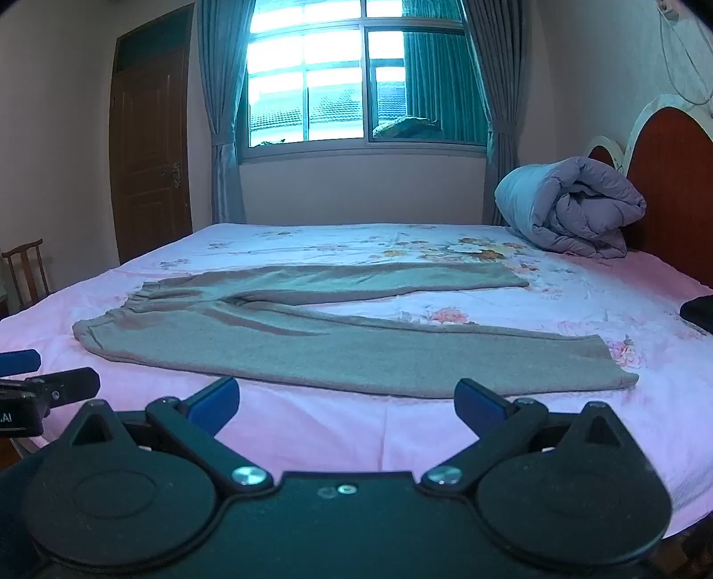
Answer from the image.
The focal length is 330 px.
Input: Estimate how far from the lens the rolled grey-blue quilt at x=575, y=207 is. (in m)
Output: Looks like 0.909m.
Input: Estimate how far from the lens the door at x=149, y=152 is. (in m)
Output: Looks like 2.005m.
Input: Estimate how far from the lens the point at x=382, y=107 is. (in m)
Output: Looks like 1.933m.
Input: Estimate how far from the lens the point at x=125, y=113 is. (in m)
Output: Looks like 1.891m.
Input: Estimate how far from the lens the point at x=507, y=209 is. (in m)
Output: Looks like 1.265m.
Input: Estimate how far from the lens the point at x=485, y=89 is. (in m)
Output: Looks like 1.562m.
